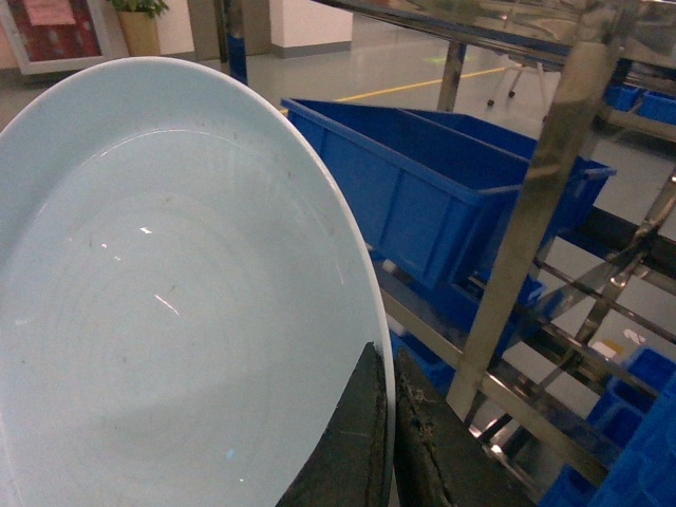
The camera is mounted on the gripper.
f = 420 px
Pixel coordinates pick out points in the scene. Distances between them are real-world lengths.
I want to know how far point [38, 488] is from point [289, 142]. 14.0 centimetres.
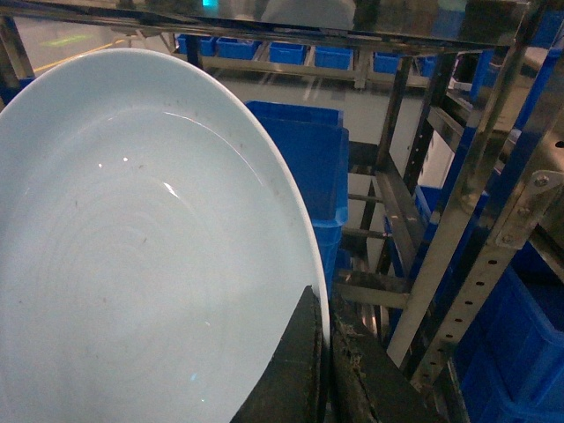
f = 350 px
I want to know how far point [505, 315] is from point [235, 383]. 68.7 centimetres.
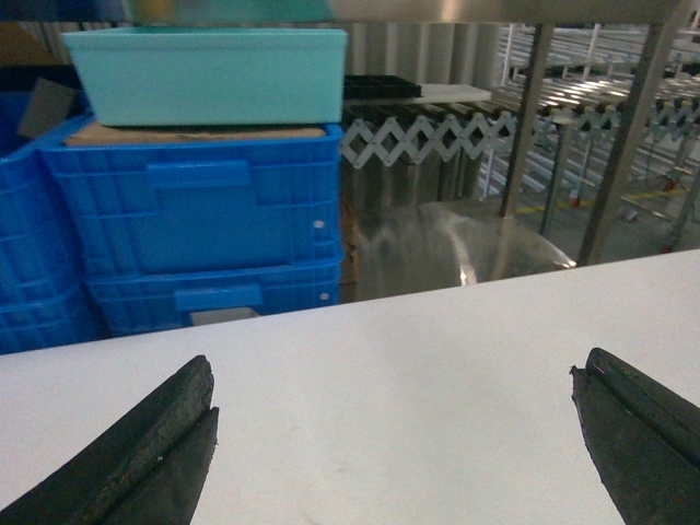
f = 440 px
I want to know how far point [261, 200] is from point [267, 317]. 14.4 centimetres.
